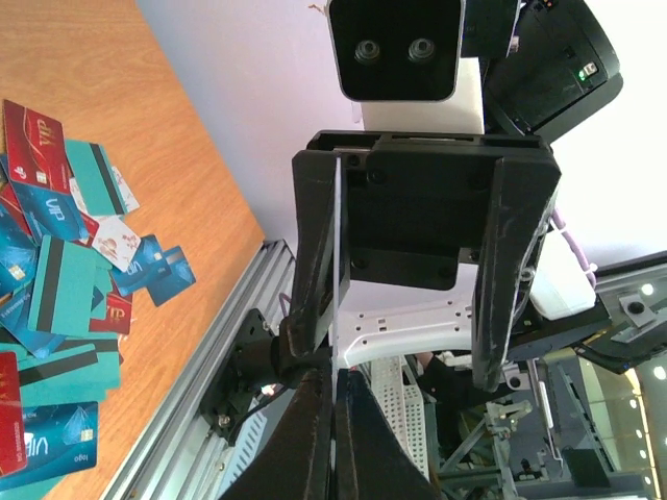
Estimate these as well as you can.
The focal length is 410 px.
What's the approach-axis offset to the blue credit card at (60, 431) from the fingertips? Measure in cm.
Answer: 15.5cm.
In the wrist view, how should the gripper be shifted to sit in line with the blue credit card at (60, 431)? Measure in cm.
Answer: 22.2cm to the left / 20.6cm down.
